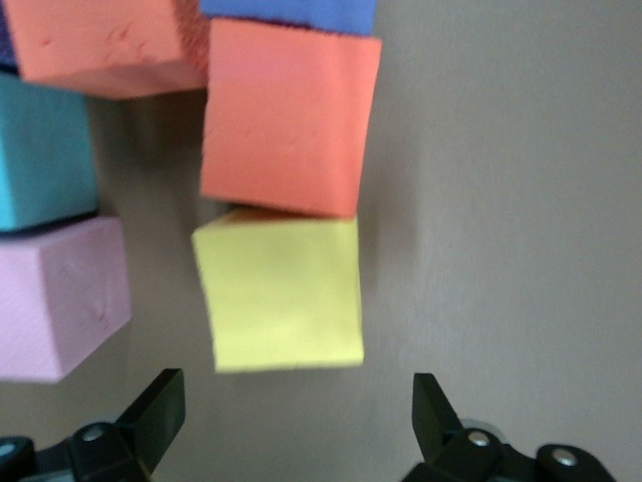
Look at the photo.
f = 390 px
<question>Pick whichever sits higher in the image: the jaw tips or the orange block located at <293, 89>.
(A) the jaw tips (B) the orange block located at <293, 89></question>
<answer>B</answer>
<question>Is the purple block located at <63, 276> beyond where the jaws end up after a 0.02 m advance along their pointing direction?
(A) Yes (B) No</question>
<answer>B</answer>
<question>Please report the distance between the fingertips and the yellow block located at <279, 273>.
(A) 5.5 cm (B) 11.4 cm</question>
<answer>A</answer>
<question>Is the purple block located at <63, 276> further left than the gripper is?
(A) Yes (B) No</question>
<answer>A</answer>
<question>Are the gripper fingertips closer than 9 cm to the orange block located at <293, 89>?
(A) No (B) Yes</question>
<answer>A</answer>
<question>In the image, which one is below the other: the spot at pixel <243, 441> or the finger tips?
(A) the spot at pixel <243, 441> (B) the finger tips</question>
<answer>A</answer>
